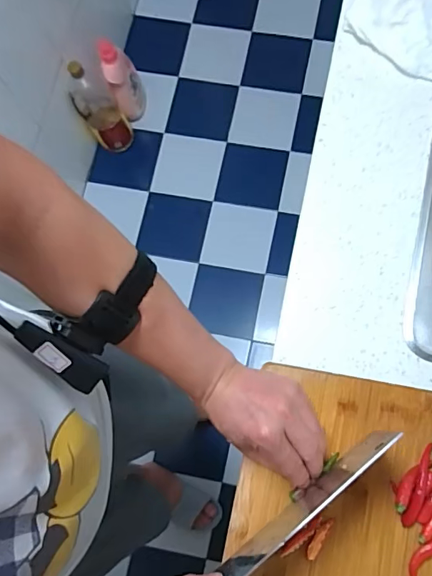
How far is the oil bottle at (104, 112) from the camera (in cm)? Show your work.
Opposite edges: (66, 65), (126, 150)
Physical size ≈ 30.4 cm
Size in pixels = √((126 - 66)² + (150 - 65)²) = 104 px
Focal length ≈ 460 px
Distance from the camera = focal length · physical size / size in pixels = 460 · 30.4 / 104 = 134.5 cm
